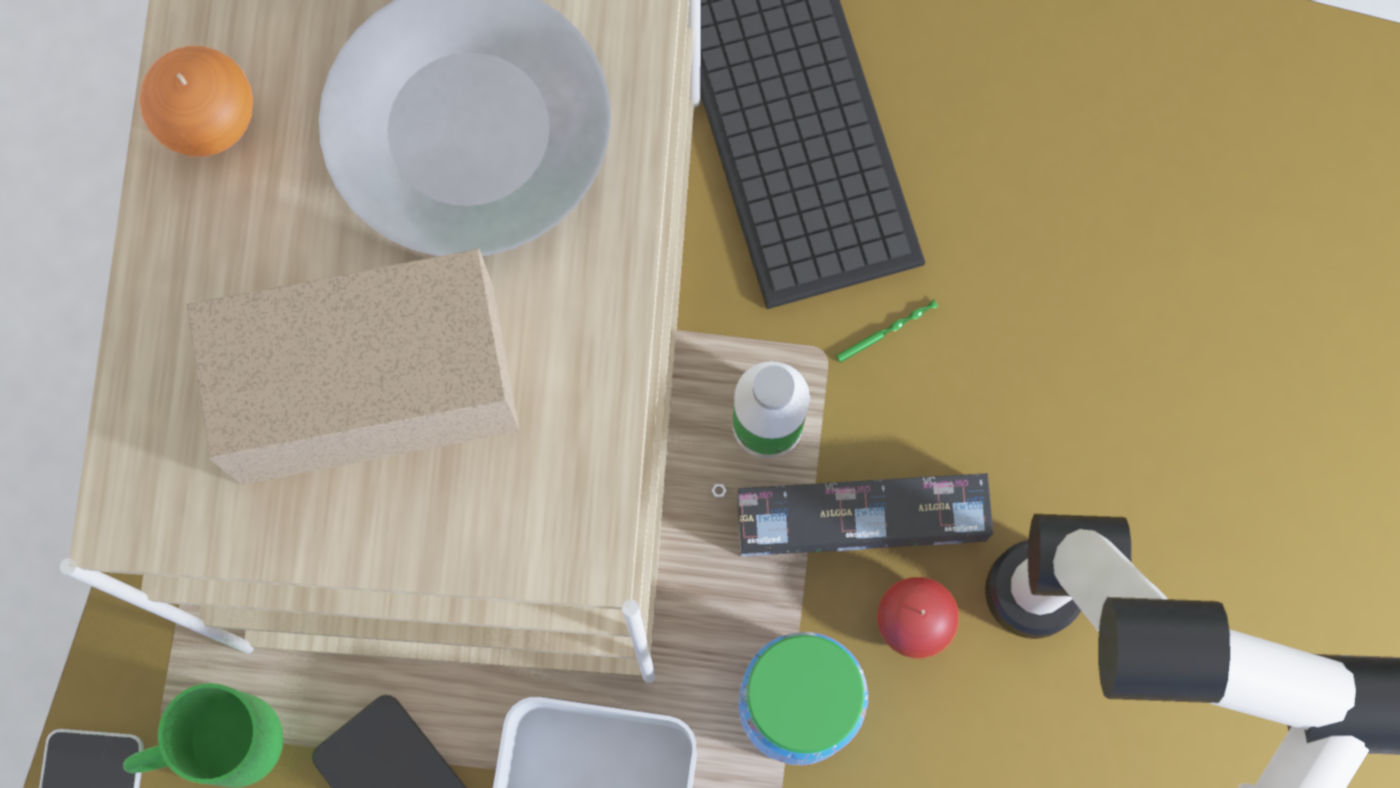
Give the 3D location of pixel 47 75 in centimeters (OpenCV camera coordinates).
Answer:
(-76.6, -37.4, 238.3)

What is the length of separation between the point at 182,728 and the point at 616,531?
53.7cm

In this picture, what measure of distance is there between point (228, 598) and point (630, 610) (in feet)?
0.95

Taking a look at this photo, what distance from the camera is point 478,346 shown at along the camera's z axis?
104.7 centimetres

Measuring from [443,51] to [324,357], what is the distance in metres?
0.21

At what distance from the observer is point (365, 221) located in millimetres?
1120

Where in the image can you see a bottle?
(770, 409)

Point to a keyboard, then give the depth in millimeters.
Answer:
(802, 147), 1614 millimeters

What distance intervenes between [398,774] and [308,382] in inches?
21.68

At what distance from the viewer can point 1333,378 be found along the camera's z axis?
5.209 ft

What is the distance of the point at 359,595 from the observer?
48.93 inches

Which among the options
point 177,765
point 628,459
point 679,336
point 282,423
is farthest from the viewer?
point 679,336

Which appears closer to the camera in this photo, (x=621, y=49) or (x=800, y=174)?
(x=621, y=49)

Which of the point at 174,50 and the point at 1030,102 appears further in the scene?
the point at 1030,102

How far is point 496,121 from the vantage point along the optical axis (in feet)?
3.78

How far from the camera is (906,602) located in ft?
4.90

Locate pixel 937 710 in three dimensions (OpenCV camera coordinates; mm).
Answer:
(179, 239, 1531)

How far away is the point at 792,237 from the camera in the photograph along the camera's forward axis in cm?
159.7

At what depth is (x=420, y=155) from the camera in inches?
45.16
